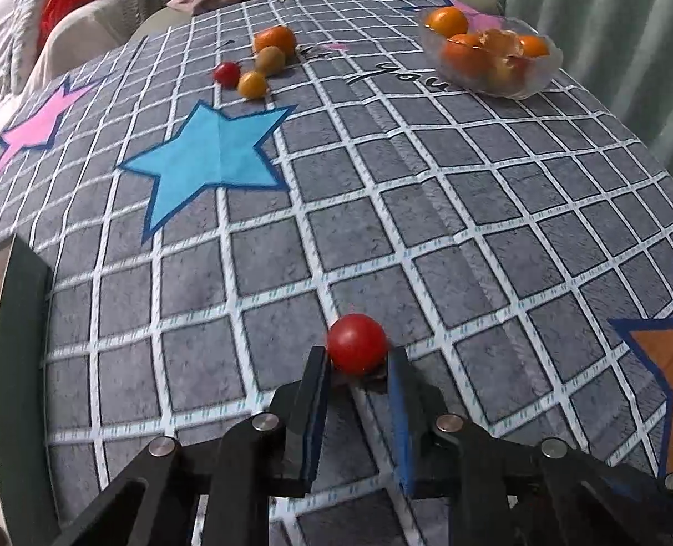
Prompt: i need the depth for pixel (351, 397)
[cm] Leave out the unit.
Response: 12.2

Prompt: At what distance from the camera does pixel (519, 441) appear, in cm? Leave out the unit.
Response: 10.7

Prompt: Is pixel (388, 468) farther from the camera than pixel (125, 155), or is it the other way around?
Response: pixel (125, 155)

Prompt: Quick one: pixel (391, 182) nearer the lens than pixel (597, 368)? (Y/N)
Response: N

